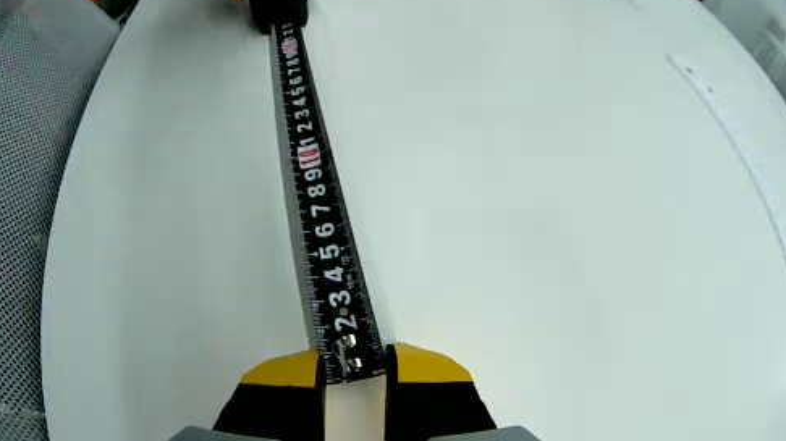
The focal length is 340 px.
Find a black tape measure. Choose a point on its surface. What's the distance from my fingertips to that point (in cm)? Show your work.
Where the fingertips would meet: at (366, 335), depth ≈ 12.5 cm
Black tape measure: at (337, 301), depth ≈ 12.9 cm
Ahead = object depth - fingertip depth = 12.9 - 12.5 = 0.4 cm
Right of the fingertips ≈ -1.1 cm
Down from the fingertips ≈ -1.4 cm
Total distance = √(ahead² + right² + down²) = √(0.4² + (-1.1)² + (-1.4)²) = 1.8 cm
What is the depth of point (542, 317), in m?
0.128
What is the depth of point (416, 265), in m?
0.146
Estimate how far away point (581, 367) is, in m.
0.113
